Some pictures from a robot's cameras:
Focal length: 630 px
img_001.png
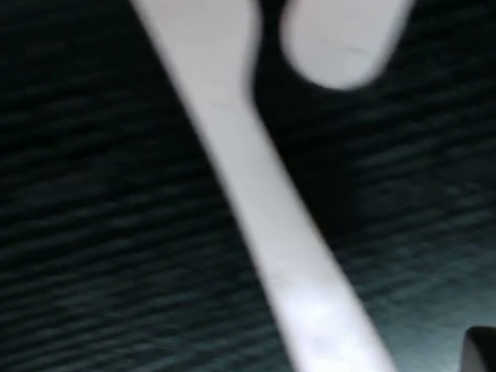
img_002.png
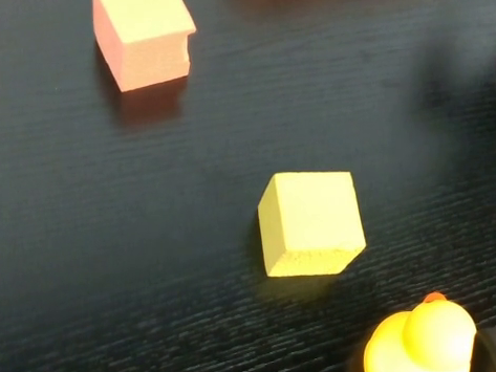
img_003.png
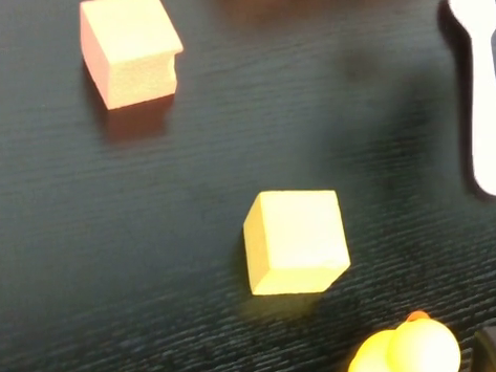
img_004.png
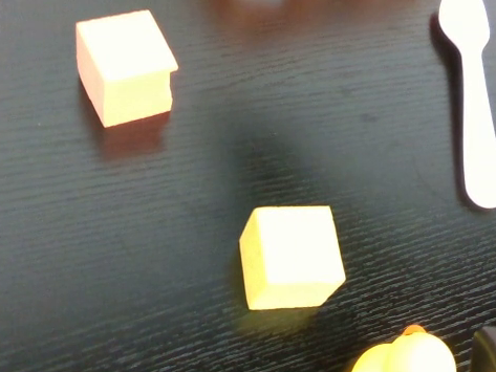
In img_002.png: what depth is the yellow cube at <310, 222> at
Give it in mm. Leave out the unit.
269
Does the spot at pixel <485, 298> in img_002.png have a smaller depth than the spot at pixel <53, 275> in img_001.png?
no
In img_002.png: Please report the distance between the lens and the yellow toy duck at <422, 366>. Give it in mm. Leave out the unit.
254
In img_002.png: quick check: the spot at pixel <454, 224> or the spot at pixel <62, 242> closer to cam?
spot at pixel <62, 242>
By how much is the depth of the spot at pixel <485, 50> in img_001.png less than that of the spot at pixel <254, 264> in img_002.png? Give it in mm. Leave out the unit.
124
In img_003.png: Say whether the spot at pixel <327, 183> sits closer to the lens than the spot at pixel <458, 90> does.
yes
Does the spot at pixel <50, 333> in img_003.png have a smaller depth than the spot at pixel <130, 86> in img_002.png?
yes
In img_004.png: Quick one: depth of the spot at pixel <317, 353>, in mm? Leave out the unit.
294
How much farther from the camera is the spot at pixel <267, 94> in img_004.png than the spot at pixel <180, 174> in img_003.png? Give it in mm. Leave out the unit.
49
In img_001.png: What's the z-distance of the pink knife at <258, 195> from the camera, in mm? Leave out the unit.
165
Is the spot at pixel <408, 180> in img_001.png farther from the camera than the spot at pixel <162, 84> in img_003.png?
no
